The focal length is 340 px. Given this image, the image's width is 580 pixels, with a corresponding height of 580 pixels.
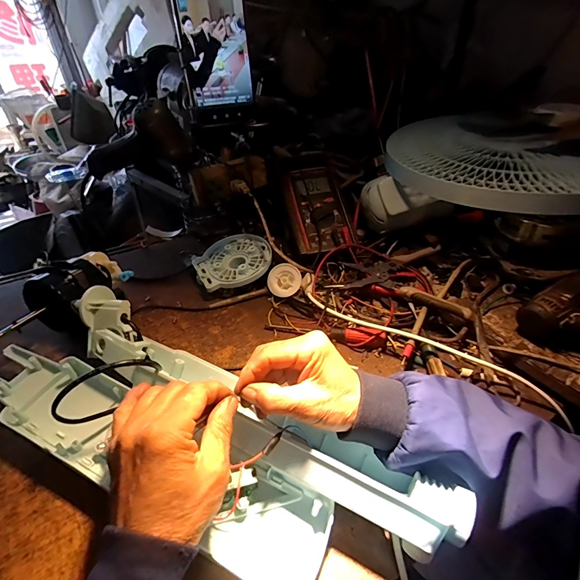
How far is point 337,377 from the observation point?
300 millimetres

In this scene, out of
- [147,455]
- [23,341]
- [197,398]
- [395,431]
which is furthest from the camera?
[23,341]

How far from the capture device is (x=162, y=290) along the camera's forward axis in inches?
21.32

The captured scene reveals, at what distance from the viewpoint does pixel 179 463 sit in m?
0.230

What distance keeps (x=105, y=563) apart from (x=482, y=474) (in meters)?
0.284

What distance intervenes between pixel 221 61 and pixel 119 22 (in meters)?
2.148

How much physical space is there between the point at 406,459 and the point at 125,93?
1.592 m

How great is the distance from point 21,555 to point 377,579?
0.297 m

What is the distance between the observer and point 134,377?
364mm

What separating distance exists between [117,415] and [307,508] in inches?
7.38

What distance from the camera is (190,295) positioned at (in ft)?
1.767

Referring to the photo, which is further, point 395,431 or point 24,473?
point 24,473

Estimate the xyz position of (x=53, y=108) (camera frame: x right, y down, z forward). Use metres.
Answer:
(-1.495, -1.149, 2.174)

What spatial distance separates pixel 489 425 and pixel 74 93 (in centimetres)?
234.1

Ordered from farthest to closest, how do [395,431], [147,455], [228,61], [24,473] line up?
[228,61] → [24,473] → [395,431] → [147,455]

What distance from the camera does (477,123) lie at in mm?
697

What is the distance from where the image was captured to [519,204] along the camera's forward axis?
0.451 meters

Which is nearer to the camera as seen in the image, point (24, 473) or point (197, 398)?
point (197, 398)

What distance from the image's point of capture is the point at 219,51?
37.2cm

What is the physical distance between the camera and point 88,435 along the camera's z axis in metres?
0.350

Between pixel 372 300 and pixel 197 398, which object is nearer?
pixel 197 398

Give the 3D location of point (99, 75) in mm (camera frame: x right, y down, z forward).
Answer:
(-1111, -1252, 2002)

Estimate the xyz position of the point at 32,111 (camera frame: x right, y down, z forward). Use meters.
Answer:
(-1.638, -1.139, 2.188)
